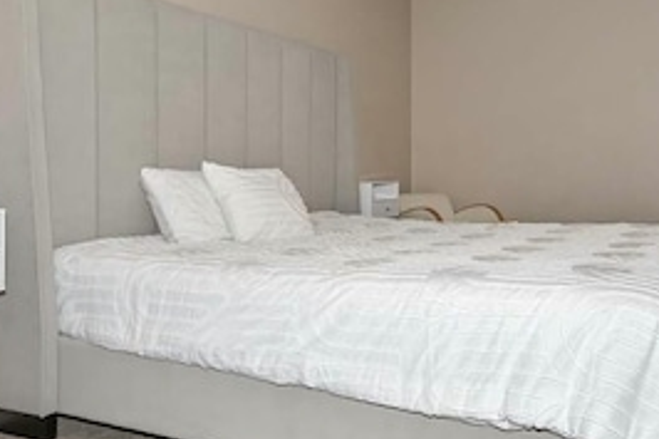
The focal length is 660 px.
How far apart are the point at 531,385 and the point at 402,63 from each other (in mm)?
4175

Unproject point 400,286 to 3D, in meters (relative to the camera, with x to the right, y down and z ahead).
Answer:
(0.21, 0.18, 1.86)

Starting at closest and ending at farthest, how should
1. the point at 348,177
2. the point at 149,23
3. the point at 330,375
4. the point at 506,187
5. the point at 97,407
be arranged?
the point at 330,375
the point at 97,407
the point at 149,23
the point at 348,177
the point at 506,187

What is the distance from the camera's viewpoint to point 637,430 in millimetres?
1468

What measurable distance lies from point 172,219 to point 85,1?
36.6 inches

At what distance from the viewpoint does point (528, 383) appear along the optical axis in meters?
1.62

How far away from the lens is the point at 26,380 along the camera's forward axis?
254cm

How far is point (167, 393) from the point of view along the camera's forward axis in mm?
2318

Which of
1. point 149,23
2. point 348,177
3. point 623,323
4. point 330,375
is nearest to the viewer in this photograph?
point 623,323

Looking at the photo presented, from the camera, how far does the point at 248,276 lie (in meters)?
2.13

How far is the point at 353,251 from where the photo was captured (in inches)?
97.5

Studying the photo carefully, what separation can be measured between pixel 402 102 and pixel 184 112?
2612 mm

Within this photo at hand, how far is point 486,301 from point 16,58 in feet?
6.08

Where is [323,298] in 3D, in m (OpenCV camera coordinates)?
(0.00, 0.22, 1.95)

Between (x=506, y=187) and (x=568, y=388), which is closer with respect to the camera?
(x=568, y=388)

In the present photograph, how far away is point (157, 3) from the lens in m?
3.04

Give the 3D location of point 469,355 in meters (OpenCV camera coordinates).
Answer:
(0.37, 0.35, 1.70)

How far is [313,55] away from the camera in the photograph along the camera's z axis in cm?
408

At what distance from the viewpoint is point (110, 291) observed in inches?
93.6

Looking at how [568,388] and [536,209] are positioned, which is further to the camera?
[536,209]

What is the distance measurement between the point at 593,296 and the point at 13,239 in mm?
1979

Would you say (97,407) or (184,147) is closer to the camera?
(97,407)

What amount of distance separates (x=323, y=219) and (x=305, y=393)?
5.77 ft
